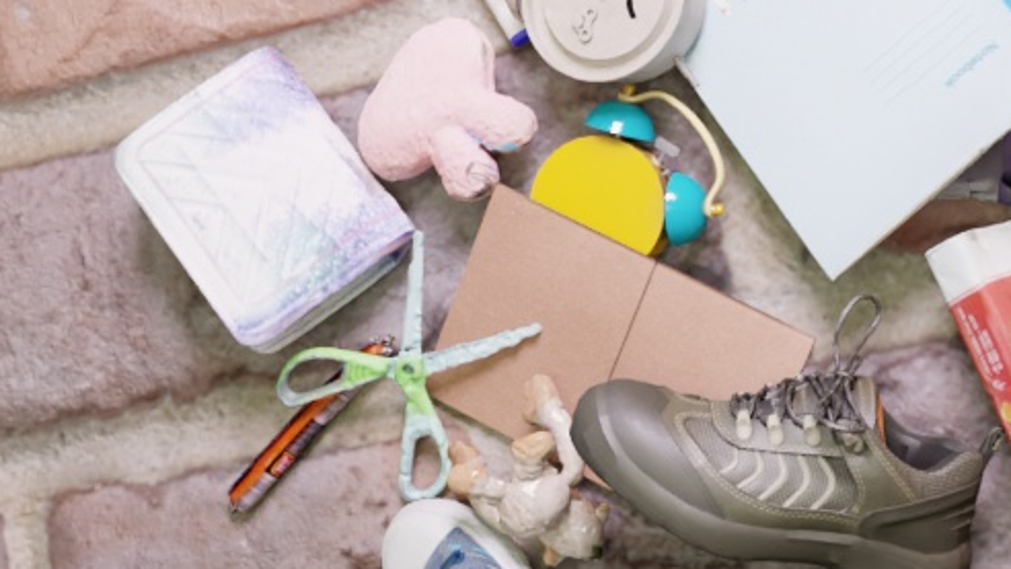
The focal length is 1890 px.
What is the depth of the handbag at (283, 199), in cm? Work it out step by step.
Opposite edges: (184, 95), (339, 310)
Physical size across the line of sight ~ 16.4 cm
Apparent size = sqrt((339 - 184)**2 + (310 - 95)**2) = 265 px
Depth = focal length * physical size / apparent size = 1890 * 16.4 / 265 = 117.0 cm
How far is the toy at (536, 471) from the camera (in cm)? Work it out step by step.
Opposite edges: (455, 441), (557, 565)
Physical size across the line of sight ~ 9.4 cm
Apparent size = sqrt((557 - 455)**2 + (565 - 441)**2) = 161 px
Depth = focal length * physical size / apparent size = 1890 * 9.4 / 161 = 110.3 cm
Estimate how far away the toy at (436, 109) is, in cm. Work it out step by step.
Opposite edges: (485, 33), (378, 176)
Physical size across the line of sight ~ 10.8 cm
Apparent size = sqrt((485 - 378)**2 + (176 - 33)**2) = 179 px
Depth = focal length * physical size / apparent size = 1890 * 10.8 / 179 = 114.0 cm
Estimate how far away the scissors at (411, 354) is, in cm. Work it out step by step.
Opposite edges: (540, 324), (402, 498)
Physical size across the line of sight ~ 13.4 cm
Apparent size = sqrt((540 - 402)**2 + (498 - 324)**2) = 222 px
Depth = focal length * physical size / apparent size = 1890 * 13.4 / 222 = 114.1 cm
